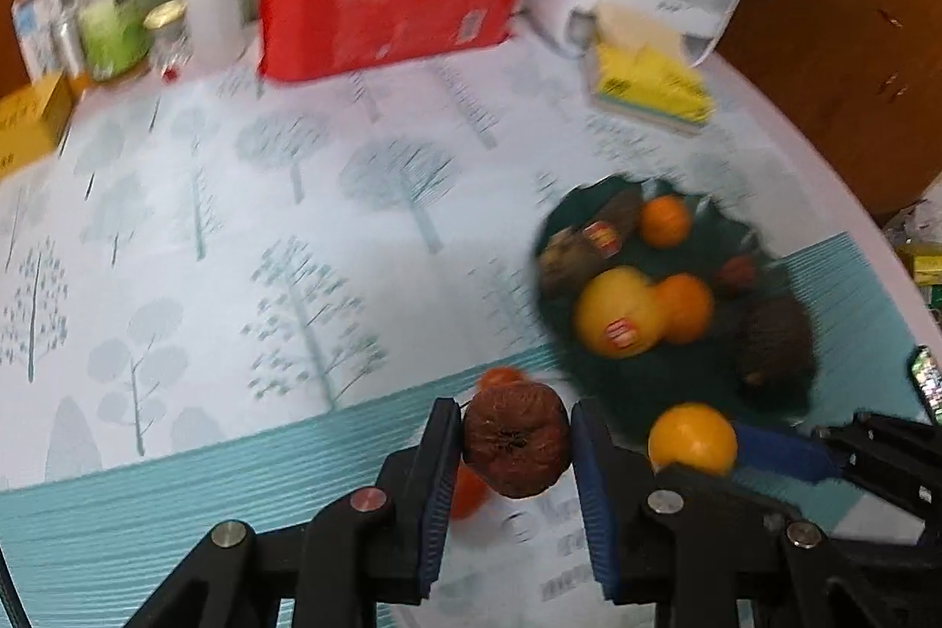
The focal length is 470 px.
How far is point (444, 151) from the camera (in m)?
0.374
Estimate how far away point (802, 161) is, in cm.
53.4
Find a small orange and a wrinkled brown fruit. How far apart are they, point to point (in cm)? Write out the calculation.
Small orange: pixel (685, 297), depth ≈ 28.7 cm
Wrinkled brown fruit: pixel (517, 426), depth ≈ 12.0 cm
Gap in the image plane ≈ 11.7 cm
Depth gap = 28.7 - 12.0 = 16.7 cm
Straight-line distance = sqrt(gap in the image plane^2 + depth gap^2) = sqrt(11.7^2 + 16.7^2) = 20.4 cm
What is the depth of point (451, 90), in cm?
42.6
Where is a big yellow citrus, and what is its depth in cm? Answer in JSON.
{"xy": [690, 433], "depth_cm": 15.0}
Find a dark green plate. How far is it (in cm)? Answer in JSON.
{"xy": [634, 389], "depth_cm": 28.3}
